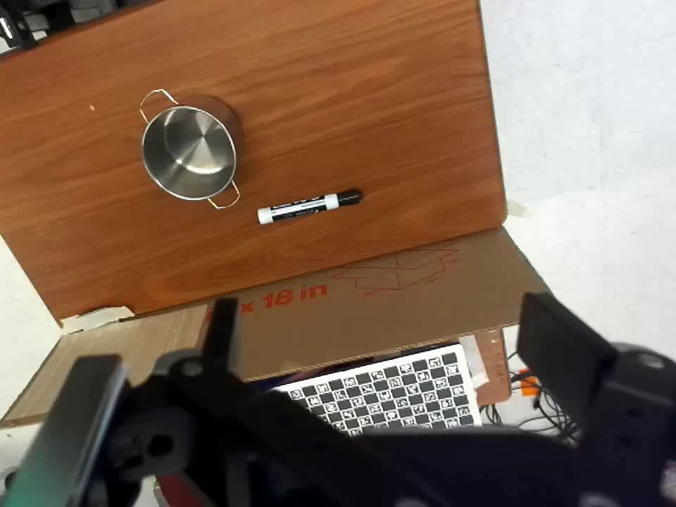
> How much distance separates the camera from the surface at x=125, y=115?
About 58.6 cm from the camera.
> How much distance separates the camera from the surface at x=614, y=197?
About 133.6 cm from the camera.
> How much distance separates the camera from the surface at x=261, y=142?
About 60.7 cm from the camera.
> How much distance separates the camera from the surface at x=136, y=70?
About 56.0 cm from the camera.
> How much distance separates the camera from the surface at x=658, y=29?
About 112.8 cm from the camera.
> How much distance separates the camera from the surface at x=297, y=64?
About 56.4 cm from the camera.
